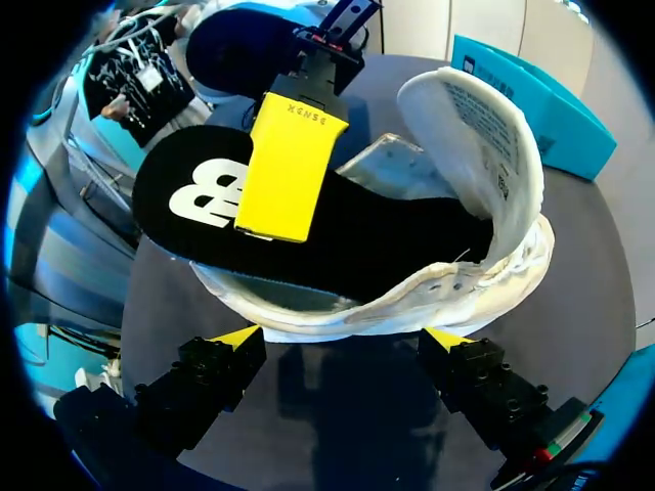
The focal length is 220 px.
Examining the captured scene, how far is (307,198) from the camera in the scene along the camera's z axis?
0.064m

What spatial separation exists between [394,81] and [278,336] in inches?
20.83

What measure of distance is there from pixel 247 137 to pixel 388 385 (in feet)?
0.613

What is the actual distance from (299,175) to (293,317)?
0.214 ft

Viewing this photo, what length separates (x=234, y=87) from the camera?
0.097 m

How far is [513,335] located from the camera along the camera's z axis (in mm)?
147

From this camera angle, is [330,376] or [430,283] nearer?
[430,283]

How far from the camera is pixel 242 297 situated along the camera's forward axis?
96mm

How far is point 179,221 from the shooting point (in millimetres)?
54

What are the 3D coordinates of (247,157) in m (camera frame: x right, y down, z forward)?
(-0.034, -0.034, 0.067)

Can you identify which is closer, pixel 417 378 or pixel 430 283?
pixel 430 283

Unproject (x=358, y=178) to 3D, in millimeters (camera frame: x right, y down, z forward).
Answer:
(10, -43, 121)

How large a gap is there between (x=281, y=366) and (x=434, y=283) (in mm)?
152

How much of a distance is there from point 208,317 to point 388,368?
183mm

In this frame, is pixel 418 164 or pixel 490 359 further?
pixel 418 164

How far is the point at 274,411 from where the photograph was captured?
5.70 inches

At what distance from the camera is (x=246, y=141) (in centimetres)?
6.7

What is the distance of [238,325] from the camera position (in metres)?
0.181

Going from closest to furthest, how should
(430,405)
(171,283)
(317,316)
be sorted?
(317,316) < (430,405) < (171,283)

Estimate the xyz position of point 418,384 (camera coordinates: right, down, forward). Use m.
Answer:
(0.063, 0.109, 0.145)

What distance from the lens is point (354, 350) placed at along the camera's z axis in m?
0.164

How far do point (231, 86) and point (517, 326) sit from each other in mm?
308

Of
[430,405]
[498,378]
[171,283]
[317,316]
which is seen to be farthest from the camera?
[171,283]
